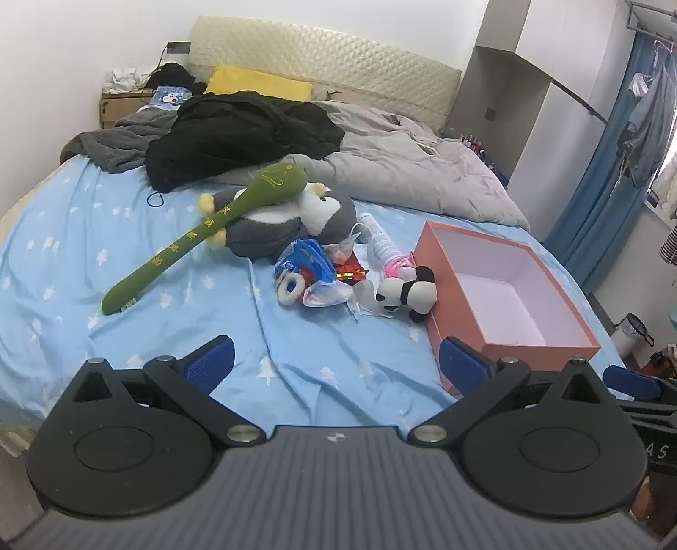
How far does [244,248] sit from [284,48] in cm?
173.7

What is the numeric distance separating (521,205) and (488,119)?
27.50 inches

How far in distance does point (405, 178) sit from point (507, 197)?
64.9 cm

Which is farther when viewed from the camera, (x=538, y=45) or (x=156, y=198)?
(x=538, y=45)

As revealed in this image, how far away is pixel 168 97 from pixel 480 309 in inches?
69.89

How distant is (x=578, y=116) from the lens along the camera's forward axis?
1.572m

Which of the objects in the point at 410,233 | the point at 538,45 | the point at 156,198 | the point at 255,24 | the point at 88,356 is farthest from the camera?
the point at 255,24

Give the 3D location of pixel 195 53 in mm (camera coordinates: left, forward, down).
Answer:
(921, 1554, -1369)

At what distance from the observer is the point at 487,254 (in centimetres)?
69.5

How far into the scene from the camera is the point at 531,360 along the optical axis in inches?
16.14

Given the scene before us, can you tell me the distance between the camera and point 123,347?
0.358 m

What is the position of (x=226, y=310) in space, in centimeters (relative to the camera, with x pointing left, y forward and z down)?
(17.5, 47.6, 7.0)

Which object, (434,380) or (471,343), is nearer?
(471,343)

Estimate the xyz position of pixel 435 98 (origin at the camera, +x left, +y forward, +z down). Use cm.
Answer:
(-67.1, 190.4, -115.3)

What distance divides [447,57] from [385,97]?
0.573 metres

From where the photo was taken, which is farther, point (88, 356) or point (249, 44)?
point (249, 44)

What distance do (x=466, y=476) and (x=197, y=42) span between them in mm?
2274

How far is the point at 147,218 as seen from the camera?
59.3 centimetres

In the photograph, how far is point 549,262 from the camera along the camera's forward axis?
922 millimetres

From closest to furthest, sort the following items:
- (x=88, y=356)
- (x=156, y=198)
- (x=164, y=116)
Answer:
(x=88, y=356) → (x=156, y=198) → (x=164, y=116)

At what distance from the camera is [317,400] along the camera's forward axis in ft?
1.249

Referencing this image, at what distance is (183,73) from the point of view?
5.015ft

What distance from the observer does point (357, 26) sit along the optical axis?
162.7 cm
